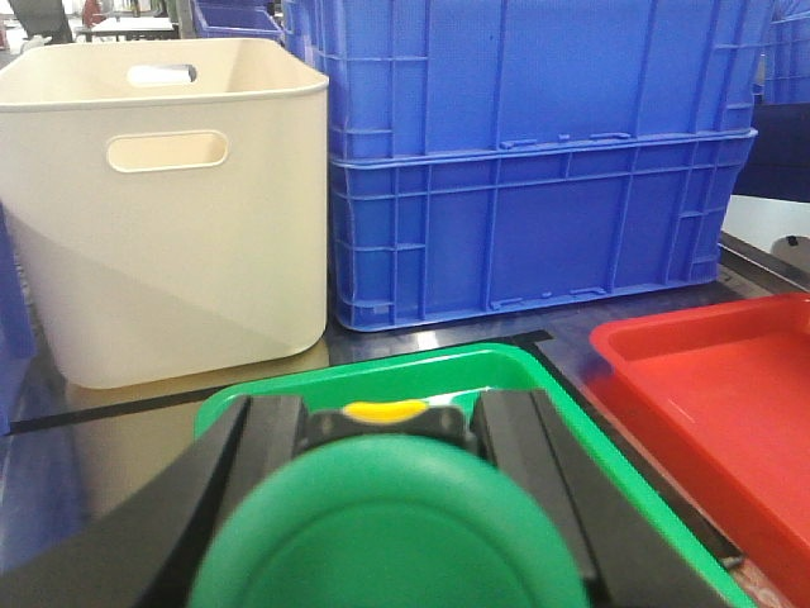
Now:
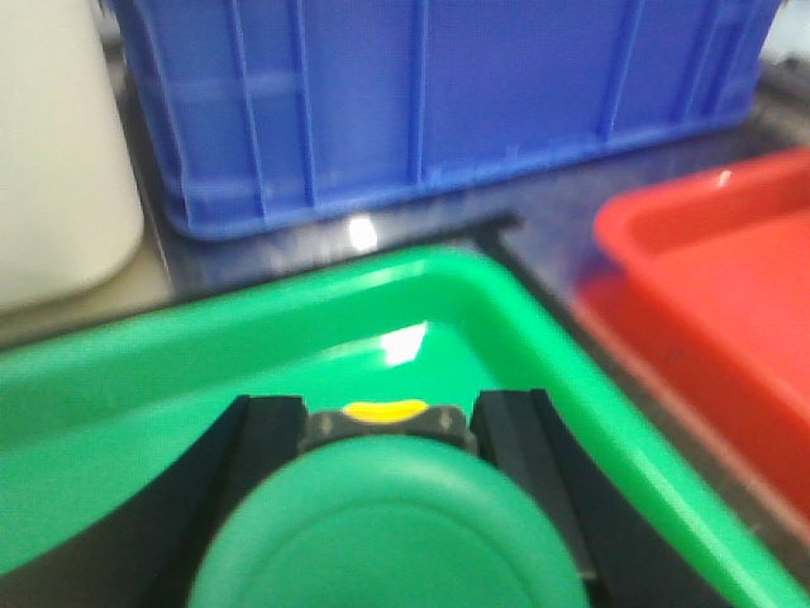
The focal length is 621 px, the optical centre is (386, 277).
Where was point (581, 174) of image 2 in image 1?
[593, 311]
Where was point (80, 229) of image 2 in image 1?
[301, 321]
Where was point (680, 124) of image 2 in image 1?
[663, 283]
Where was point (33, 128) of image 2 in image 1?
[295, 267]
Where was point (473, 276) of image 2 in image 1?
[516, 359]
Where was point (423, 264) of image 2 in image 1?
[482, 348]
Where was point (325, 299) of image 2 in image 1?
[434, 364]
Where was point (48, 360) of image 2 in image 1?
[296, 381]
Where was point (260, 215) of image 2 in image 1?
[391, 322]
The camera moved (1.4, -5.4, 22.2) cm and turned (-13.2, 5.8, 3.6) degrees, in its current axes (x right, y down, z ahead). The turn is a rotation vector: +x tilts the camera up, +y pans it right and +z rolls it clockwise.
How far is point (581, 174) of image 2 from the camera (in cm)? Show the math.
Same point in image 1: (593, 311)
Lens distortion: small
Without the rotation = (593, 311) rotated by (13.2, -5.8, -3.6) degrees = (525, 157)
Parallax in x = 525 - 581 = -56 px
Pixels from centre = 525 - 386 = 139 px
Depth = (focal length * move right - pixels from centre * move ahead) / parallax = (621 * 1.4 - 139 * 22.2) / (-56) = (869.4 - 3085.8) / (-56) = -2216.4 / (-56) = 39.6 cm
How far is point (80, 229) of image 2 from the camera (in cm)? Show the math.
Same point in image 1: (301, 321)
Lens distortion: small
Without the rotation = (301, 321) rotated by (13.2, -5.8, -3.6) degrees = (233, 184)
Parallax in x = 233 - 80 = 153 px
Pixels from centre = 233 - 386 = -153 px
Depth = (focal length * move right - pixels from centre * move ahead) / parallax = (621 * 1.4 - (-153) * 22.2) / 153 = (869.4 - (-3396.6)) / 153 = 4266 / 153 = 27.9 cm
